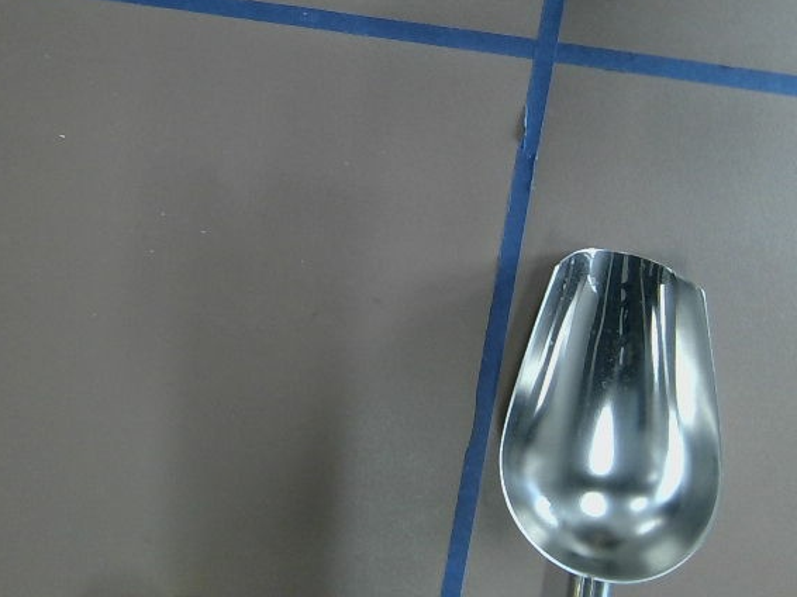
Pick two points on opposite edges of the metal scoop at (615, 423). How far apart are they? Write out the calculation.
Real size ≈ 9.7 cm
Edges: (506, 423), (717, 423)
Size in pixels = 717 − 506 = 211 px
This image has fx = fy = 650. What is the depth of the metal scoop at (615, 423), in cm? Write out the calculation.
Depth = focal length × real size ÷ size in pixels = 650 × 9.7 ÷ 211 = 29.9 cm
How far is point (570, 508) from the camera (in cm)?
30.5
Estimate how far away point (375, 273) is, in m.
0.335
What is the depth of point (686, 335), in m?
0.309
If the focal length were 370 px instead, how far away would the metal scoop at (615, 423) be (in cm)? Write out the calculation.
Depth = focal length × real size ÷ size in pixels = 370 × 9.7 ÷ 211 = 17.0 cm
